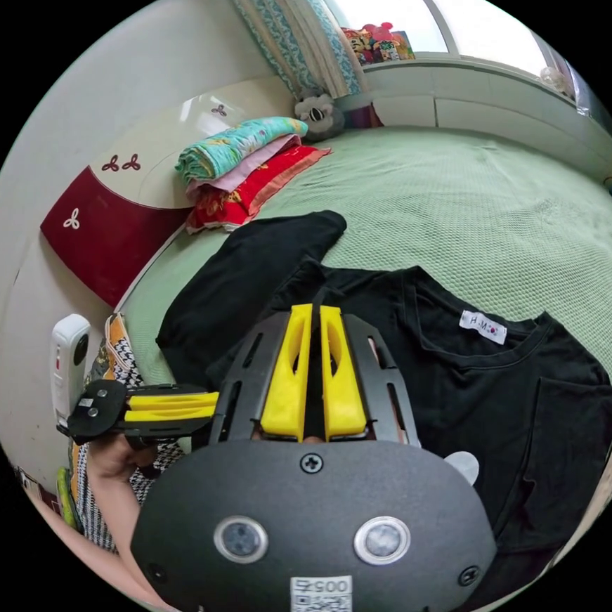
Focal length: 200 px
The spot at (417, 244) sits 10.3 inches from the camera.
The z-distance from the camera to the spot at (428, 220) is 11.1 inches.
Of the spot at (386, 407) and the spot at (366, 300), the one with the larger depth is the spot at (366, 300).
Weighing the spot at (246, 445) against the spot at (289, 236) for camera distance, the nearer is the spot at (246, 445).
